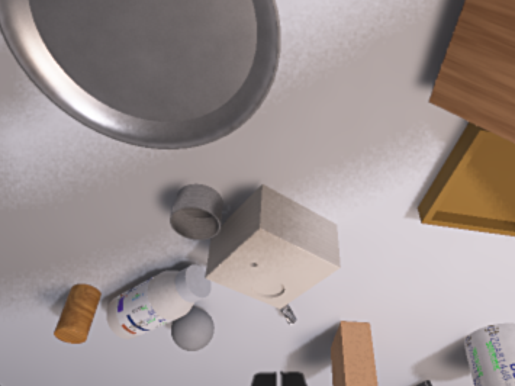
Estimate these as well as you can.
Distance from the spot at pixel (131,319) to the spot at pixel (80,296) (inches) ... 2.4
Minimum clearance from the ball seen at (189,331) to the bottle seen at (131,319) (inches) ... 0.5
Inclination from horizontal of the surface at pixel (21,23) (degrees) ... 35
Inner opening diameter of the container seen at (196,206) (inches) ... 1.4
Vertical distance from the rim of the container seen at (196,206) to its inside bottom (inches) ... 0.8
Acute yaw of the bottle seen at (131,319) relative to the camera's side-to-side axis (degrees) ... 41
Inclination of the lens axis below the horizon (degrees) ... 45
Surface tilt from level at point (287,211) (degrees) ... 90
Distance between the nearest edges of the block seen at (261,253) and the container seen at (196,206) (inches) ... 0.4
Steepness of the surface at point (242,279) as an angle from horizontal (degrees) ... 1
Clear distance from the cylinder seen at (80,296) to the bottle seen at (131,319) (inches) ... 0.6
